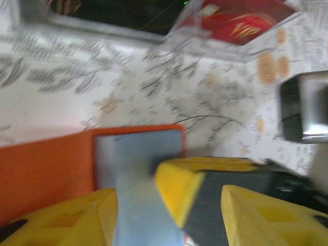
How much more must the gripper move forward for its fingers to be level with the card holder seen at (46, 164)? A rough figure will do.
Close to 2 cm.
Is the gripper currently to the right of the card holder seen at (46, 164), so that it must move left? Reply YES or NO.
YES.
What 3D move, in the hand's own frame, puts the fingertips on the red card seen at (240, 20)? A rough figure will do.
Move the gripper 6 cm to the right, 8 cm up and 10 cm forward.
